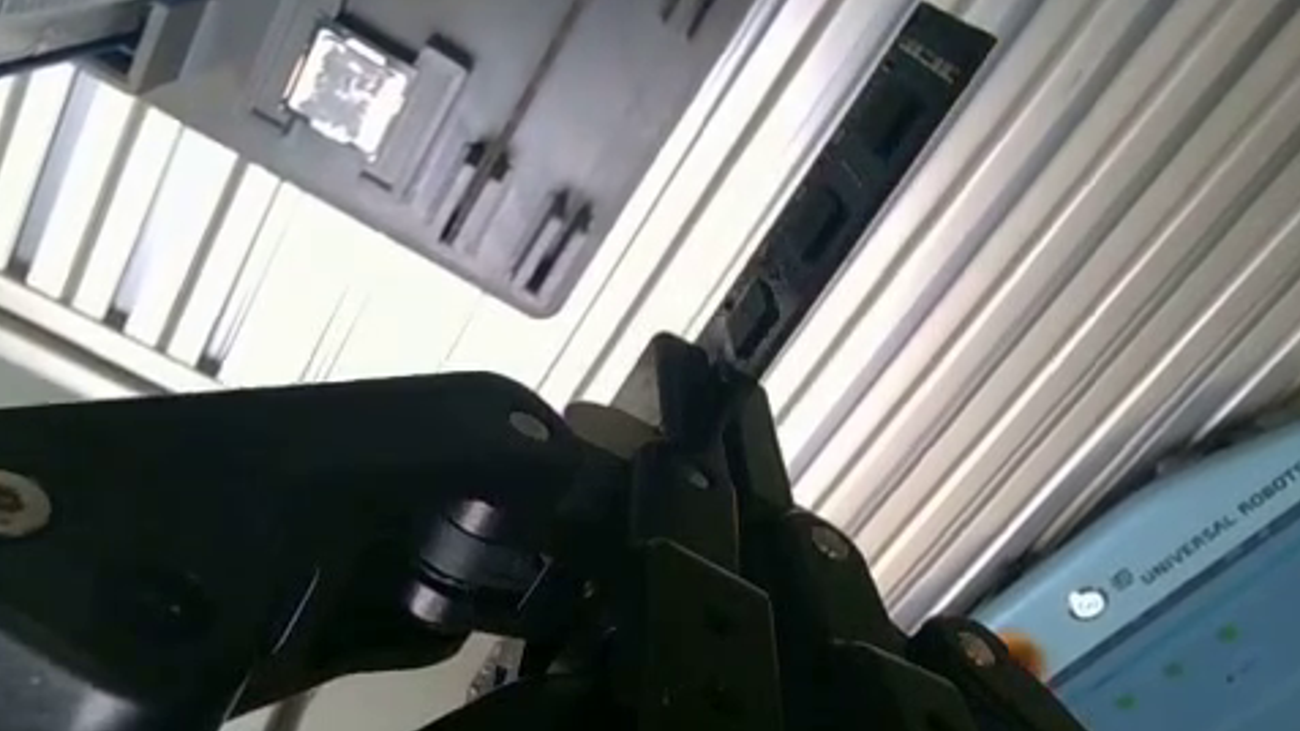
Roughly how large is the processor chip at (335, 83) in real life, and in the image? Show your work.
Actual size ≈ 3.6 cm
Edges: (301, 64), (396, 118)
Size in the image = √((396 - 301)² + (118 - 64)²) = 109 px
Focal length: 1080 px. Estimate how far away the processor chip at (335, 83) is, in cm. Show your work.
Depth = focal length × actual size / size in the image = 1080 × 3.6 / 109 = 35.7 cm
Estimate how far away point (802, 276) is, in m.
0.141
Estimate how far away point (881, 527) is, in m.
0.483
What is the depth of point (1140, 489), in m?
0.449
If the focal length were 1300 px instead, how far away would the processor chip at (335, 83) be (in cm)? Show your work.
Depth = focal length × actual size / size in the image = 1300 × 3.6 / 109 = 42.9 cm
